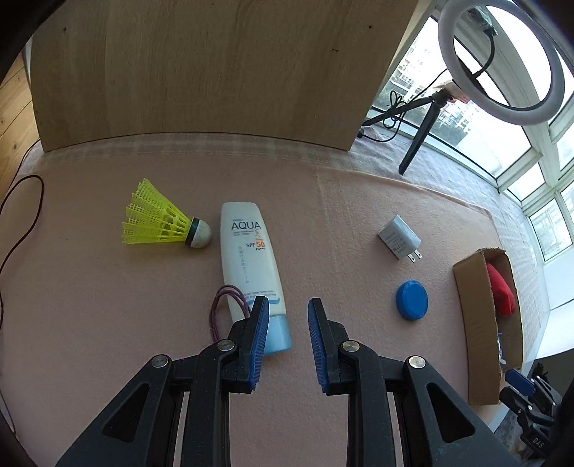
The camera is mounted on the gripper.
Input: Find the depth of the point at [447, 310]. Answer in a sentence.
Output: The z-distance from the camera to the point at [447, 310] is 25.3 cm.
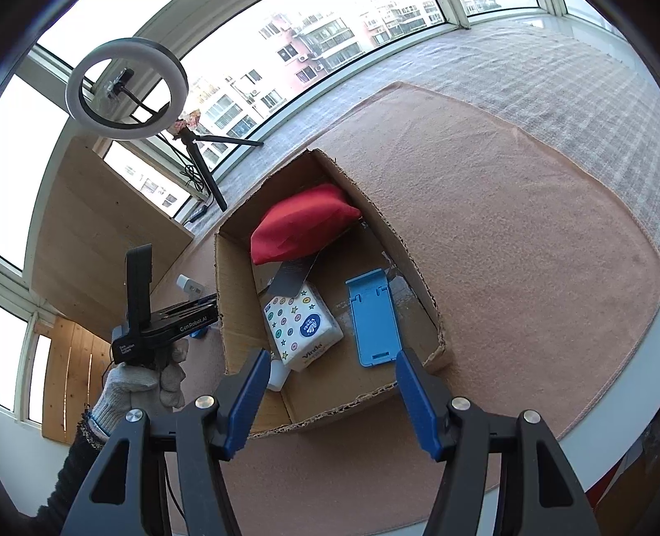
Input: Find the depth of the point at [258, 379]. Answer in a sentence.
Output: The z-distance from the camera to the point at [258, 379] is 9.6 cm.
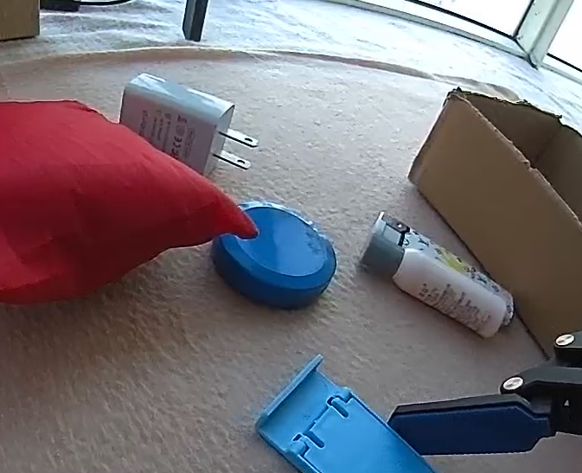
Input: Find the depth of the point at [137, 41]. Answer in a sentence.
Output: The z-distance from the camera to the point at [137, 41] is 35.6 cm.
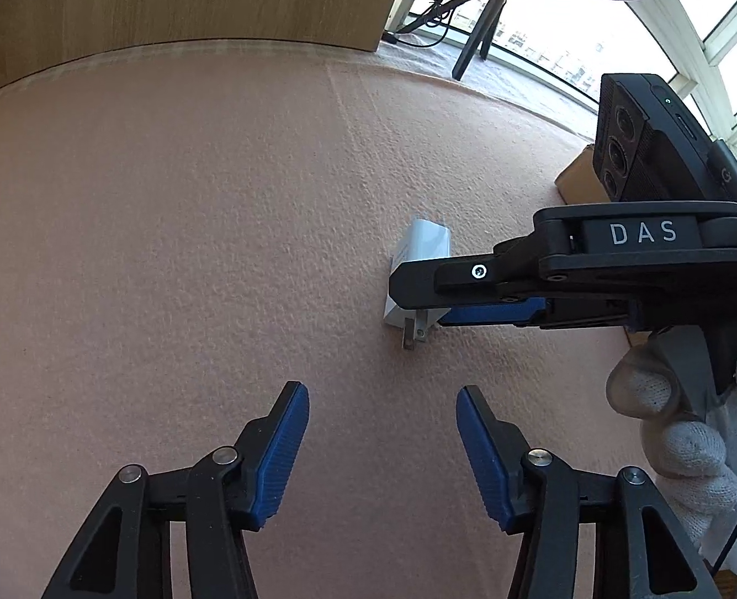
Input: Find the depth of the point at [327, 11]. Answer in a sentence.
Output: The z-distance from the camera to the point at [327, 11] is 26.9 cm.
